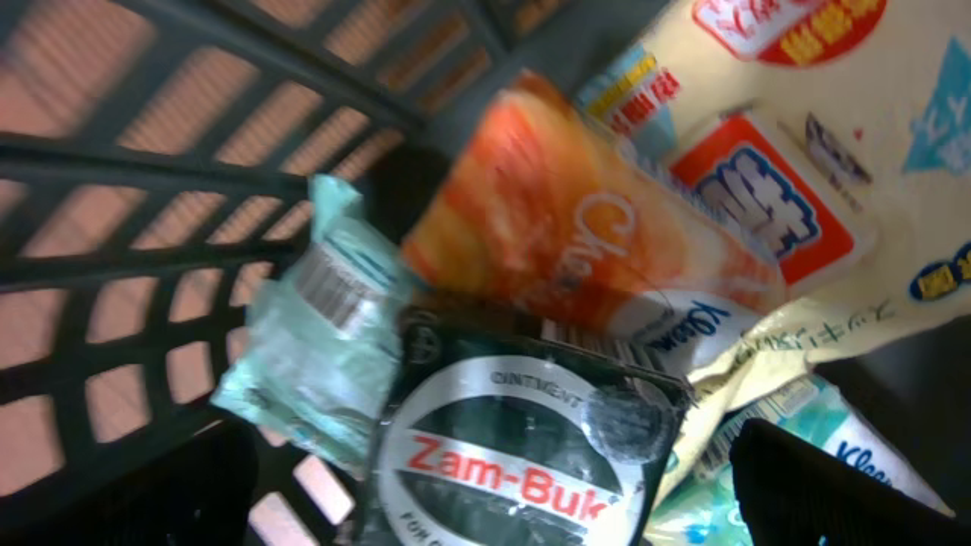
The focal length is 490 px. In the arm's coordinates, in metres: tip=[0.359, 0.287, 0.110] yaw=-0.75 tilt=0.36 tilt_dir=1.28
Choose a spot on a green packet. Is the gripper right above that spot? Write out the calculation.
Green packet: pixel (527, 431)
Spot straight below the gripper: (490, 429)
Offset right in the image ≈ 0.007 m
Offset up in the image ≈ 0.000 m
Image right, in the arm's axes = (cos(yaw), sin(yaw)) = (cos(-0.75), sin(-0.75)) = (0.732, -0.682)
Image up, in the arm's axes = (-sin(yaw), cos(yaw)) = (0.682, 0.732)
Move = offset right × image right + offset up × image up = 0.007 × (0.732, -0.682) + 0.000 × (0.682, 0.732) = (0.005, -0.005) m
Target = tip + move = (0.359, 0.287) + (0.005, -0.005) = (0.364, 0.282) m
Distance to move = √(0.005² + (-0.005)²) = 0.007 m
Lined up (within 0.02 m)? 0.007 < 0.02, so yes
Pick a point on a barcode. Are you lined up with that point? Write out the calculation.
Barcode: pixel (339, 294)
Spot straight below the gripper: (490, 429)
Offset right in the image ≈ -0.048 m
Offset up in the image ≈ 0.022 m
Image right, in the arm's axes = (cos(yaw), sin(yaw)) = (cos(-0.75), sin(-0.75)) = (0.732, -0.682)
Image up, in the arm's axes = (-sin(yaw), cos(yaw)) = (0.682, 0.732)
Move = offset right × image right + offset up × image up = -0.048 × (0.732, -0.682) + 0.022 × (0.682, 0.732) = (-0.020, 0.049) m
Target = tip + move = (0.359, 0.287) + (-0.020, 0.049) = (0.339, 0.336) m
Distance to move = √((-0.020)² + 0.049²) = 0.053 m
Lined up (within 0.02 m)? 0.053 ≥ 0.02, so no
